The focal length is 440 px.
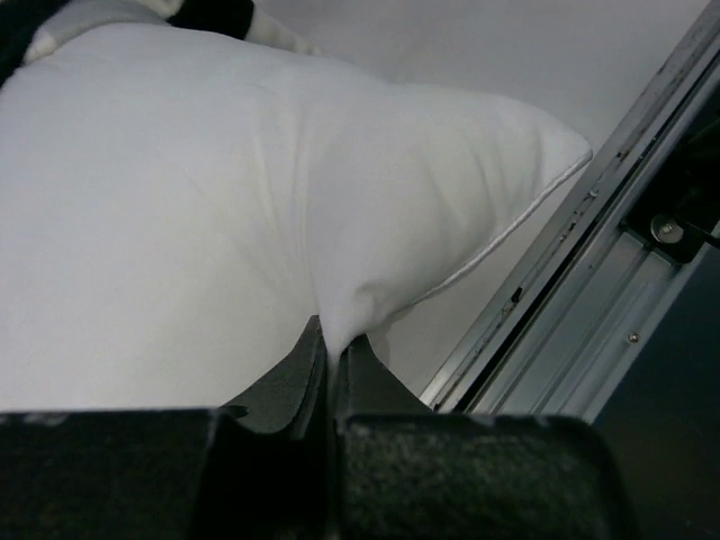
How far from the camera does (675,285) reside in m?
0.400

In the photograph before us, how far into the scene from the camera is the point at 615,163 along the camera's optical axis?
0.428m

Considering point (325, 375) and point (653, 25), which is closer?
point (325, 375)

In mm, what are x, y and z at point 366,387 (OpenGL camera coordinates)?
(2, -22, -88)

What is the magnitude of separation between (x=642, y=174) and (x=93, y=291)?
46.0 cm

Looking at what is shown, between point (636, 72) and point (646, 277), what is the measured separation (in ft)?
0.674

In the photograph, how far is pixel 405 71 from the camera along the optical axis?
0.433m

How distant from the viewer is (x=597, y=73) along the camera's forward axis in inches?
17.17

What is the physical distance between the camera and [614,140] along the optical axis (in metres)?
0.427

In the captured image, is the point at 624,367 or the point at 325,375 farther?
the point at 624,367

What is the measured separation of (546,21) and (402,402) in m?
0.492

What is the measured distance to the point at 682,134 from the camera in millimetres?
414

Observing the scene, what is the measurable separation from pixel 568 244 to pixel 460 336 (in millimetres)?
137

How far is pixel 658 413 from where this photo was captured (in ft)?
1.249

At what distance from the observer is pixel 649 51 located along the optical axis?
1.439ft

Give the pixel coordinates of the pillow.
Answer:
(225, 191)

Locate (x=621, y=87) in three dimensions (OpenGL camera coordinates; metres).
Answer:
(0.261, 0.186, -0.433)

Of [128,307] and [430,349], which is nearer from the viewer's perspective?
[128,307]
